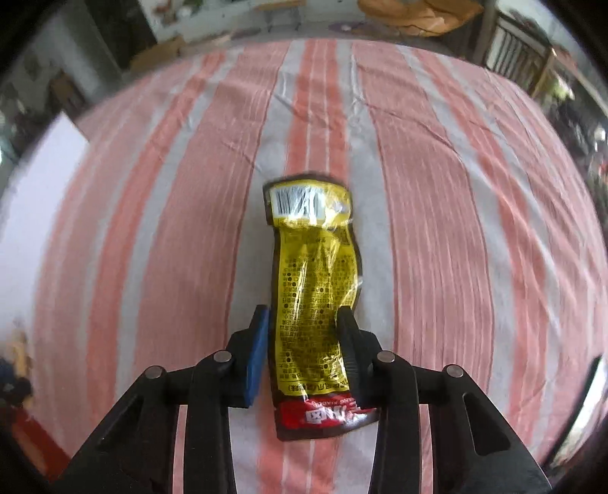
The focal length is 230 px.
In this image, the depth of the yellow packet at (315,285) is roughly 125 millimetres.
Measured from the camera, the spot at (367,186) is 182 millimetres away.
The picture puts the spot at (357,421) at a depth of 98 millimetres.
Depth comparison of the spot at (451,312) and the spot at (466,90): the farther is the spot at (466,90).
